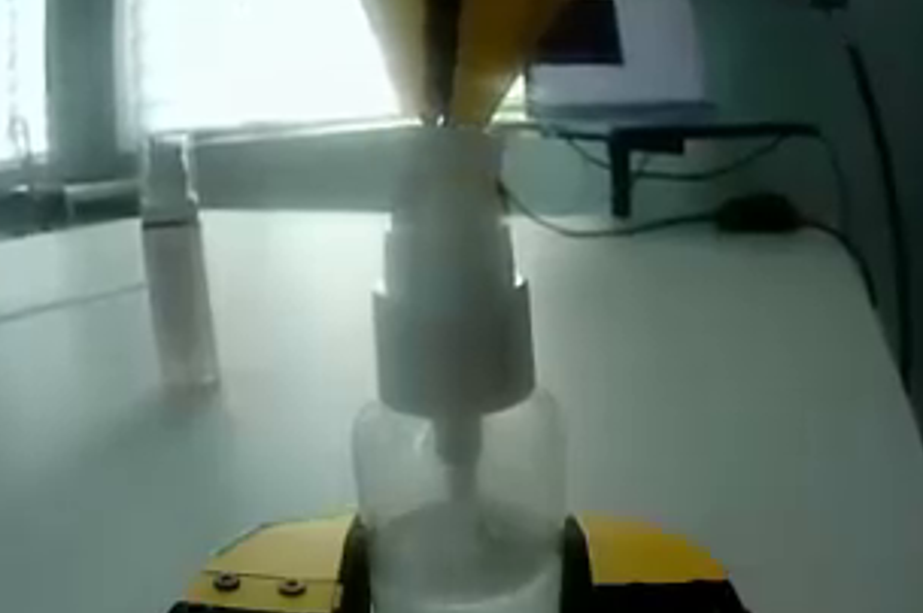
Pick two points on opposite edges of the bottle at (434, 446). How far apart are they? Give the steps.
Physical size ≈ 3.1 cm
Edge pixels: (353, 446), (563, 446)
Size in pixels = 563 - 353 = 210 px
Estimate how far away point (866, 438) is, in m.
0.189
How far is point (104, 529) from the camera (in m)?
0.165
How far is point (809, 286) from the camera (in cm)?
40.6
